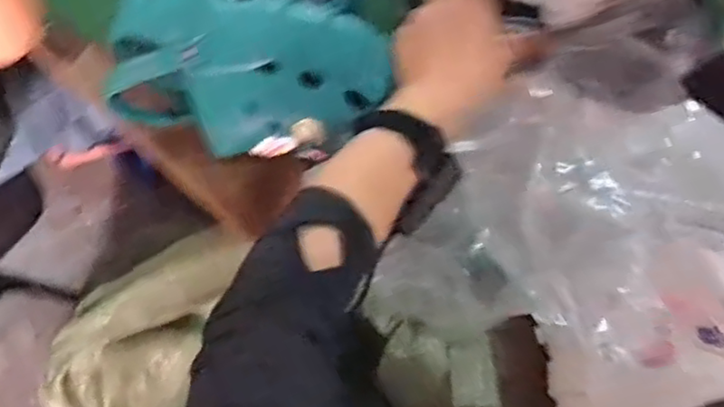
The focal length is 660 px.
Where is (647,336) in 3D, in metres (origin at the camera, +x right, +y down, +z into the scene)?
(0.188, 0.091, 0.482)

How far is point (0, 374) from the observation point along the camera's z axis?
1.046 m

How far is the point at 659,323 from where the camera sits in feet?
1.592

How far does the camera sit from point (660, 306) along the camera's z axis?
0.488 meters

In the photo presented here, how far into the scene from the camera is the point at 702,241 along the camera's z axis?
0.549 meters

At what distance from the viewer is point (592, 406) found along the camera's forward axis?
1.650 feet

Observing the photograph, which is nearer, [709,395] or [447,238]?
[709,395]

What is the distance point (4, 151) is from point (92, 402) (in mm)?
341

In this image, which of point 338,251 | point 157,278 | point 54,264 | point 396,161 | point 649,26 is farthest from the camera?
point 54,264

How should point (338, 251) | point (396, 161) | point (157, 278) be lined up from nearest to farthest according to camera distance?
point (338, 251)
point (396, 161)
point (157, 278)

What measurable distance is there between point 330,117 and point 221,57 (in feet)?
0.330

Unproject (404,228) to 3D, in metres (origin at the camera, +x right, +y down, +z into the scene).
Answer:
(0.027, 0.019, 0.497)

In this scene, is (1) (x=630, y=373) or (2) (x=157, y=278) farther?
(2) (x=157, y=278)

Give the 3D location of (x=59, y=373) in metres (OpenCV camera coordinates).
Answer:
(-0.284, 0.159, 0.573)

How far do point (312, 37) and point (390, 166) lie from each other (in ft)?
0.447

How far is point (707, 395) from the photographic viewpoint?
18.38 inches

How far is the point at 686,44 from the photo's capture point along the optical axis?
498mm

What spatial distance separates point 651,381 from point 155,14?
1.526ft

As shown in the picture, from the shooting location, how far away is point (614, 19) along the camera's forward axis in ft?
1.699

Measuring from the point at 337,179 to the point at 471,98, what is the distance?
0.416ft

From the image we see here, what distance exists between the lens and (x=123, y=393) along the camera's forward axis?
0.600 metres

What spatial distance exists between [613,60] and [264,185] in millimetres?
291

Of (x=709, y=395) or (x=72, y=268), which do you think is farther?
(x=72, y=268)
